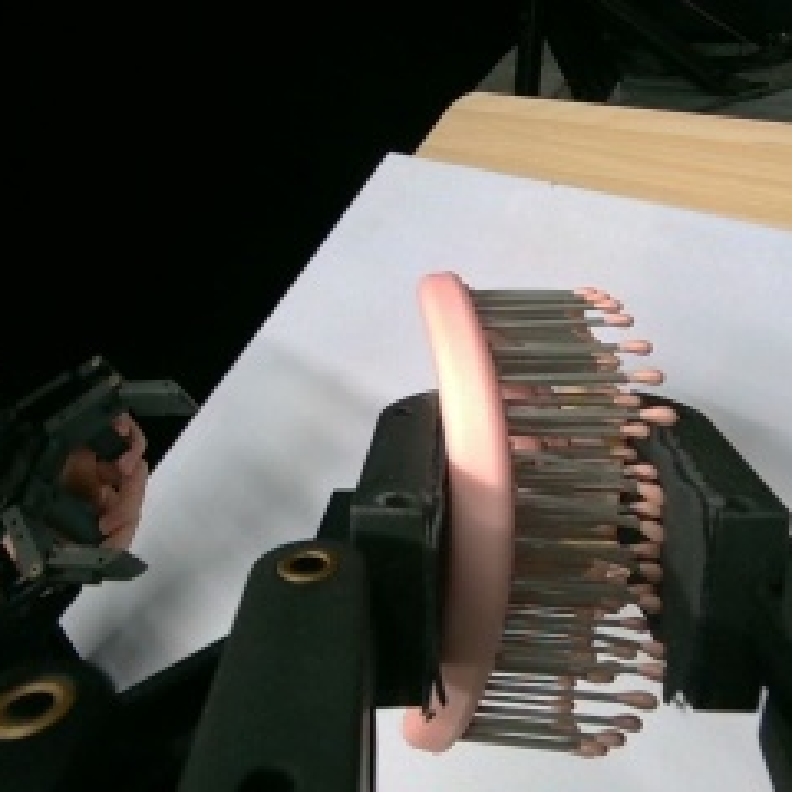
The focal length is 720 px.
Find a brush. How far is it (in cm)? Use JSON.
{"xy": [556, 493], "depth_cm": 9.3}
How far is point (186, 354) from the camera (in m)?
1.232
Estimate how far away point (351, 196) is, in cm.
136.5
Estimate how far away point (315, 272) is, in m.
0.639
